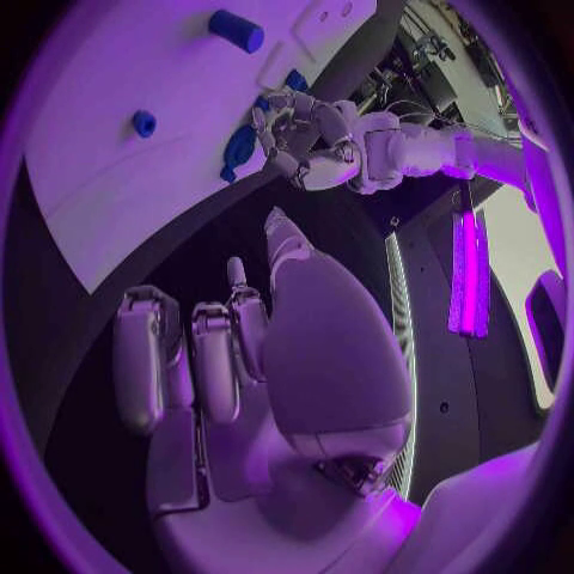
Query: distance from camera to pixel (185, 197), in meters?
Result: Its depth is about 0.188 meters.
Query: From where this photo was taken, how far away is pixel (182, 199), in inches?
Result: Depth: 7.2 inches.
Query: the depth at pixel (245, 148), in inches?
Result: 8.1 inches or so.
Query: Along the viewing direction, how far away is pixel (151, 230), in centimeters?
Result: Approximately 16.0 centimeters.
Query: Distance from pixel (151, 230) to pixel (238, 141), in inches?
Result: 6.0 inches
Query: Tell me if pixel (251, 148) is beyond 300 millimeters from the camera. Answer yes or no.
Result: No
